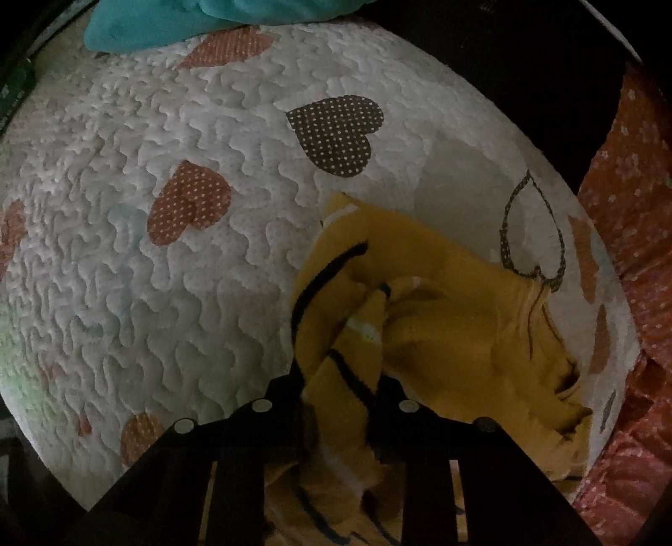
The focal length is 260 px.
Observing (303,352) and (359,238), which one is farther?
(359,238)

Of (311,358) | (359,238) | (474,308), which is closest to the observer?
(311,358)

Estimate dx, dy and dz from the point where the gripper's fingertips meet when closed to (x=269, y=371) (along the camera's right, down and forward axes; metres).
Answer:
(-0.036, 0.009, 0.006)

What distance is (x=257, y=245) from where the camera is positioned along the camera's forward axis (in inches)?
5.70

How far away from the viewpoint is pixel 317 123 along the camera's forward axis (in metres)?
0.16

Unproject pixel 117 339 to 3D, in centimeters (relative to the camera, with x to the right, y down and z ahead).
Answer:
(-13.9, 3.3, 12.2)

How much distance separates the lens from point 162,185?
138 mm

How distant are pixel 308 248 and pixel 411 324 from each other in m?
0.07

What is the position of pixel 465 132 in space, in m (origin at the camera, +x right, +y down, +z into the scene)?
(0.119, -0.139, 0.176)

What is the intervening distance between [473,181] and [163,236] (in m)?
0.23

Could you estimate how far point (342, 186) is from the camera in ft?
0.51

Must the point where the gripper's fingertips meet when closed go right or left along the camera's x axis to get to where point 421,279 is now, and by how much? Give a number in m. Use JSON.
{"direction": "right", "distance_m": 0.046}

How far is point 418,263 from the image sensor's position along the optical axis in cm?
13.5

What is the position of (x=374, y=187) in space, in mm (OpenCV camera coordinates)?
(27, -66, 158)

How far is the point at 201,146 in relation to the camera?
5.69 inches

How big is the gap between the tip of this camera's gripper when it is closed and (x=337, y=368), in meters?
0.04

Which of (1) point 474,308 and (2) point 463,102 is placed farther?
(2) point 463,102

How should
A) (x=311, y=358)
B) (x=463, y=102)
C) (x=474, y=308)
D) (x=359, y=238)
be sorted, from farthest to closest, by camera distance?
(x=463, y=102), (x=474, y=308), (x=359, y=238), (x=311, y=358)

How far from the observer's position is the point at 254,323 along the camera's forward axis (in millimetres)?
138

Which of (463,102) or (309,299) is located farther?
(463,102)

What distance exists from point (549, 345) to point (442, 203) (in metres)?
0.15

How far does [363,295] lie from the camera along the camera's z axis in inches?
4.22

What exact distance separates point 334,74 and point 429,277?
18.2 centimetres

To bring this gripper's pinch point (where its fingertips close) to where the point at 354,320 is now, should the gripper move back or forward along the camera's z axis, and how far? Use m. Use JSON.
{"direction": "back", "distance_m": 0.032}

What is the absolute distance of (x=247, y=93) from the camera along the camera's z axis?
15.1 centimetres

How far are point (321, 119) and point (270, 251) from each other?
105 mm

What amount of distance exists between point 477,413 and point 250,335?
0.468 feet
